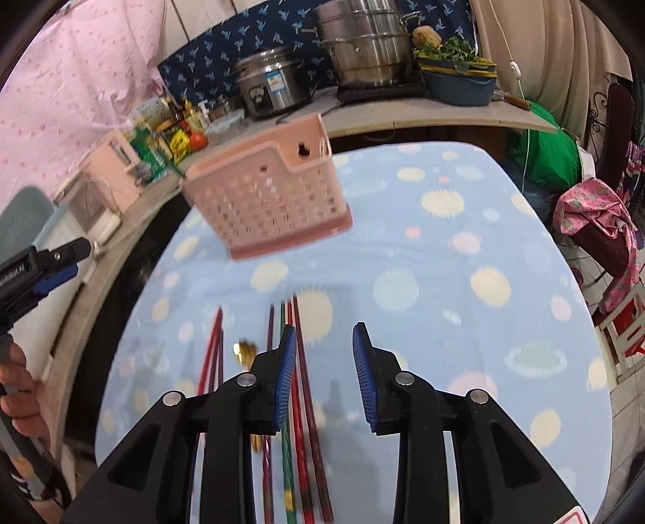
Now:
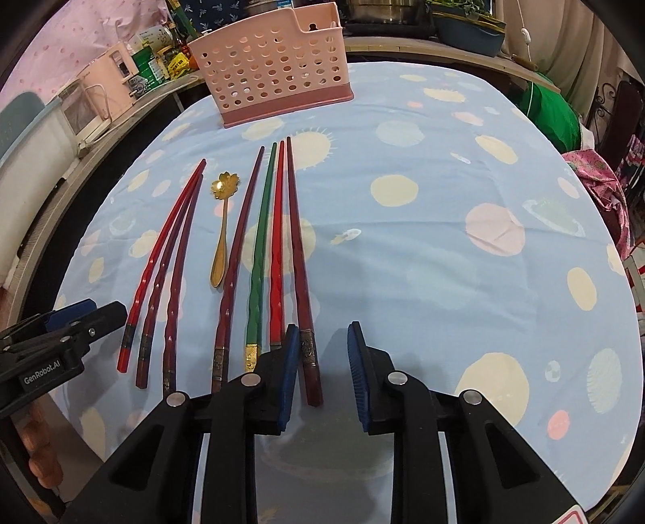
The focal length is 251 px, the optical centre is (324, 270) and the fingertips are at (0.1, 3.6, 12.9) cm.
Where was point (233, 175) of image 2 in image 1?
[251, 346]
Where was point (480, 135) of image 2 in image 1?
[476, 271]
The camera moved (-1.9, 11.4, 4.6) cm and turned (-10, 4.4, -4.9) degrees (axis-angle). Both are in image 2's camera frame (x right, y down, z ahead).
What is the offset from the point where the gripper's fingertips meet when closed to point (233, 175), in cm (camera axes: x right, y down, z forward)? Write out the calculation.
Match in image 1: (251, 346)
Lens distortion: too large to triangulate
Estimated depth ≈ 20.5 cm
Right of the camera ≈ -8.3 cm
Down from the camera ≈ -8.7 cm
From the fingertips = (right, down, depth) - fingertips = (-8.3, -8.7, 20.5) - (0.1, 3.6, 12.9) = (-8.4, -12.3, 7.6) cm
If I closed now, would that point be between the fingertips? no
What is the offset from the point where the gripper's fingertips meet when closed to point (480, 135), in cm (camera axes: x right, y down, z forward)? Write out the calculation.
Match in image 1: (476, 271)
Lens distortion: too large to triangulate
Estimated depth ≈ 19.6 cm
Right of the camera ≈ 16.4 cm
Down from the camera ≈ -14.2 cm
From the fingertips = (right, down, depth) - fingertips = (16.4, -14.2, 19.6) - (0.1, 3.6, 12.9) = (16.3, -17.8, 6.7) cm
If I closed now, would that point be between the fingertips? no
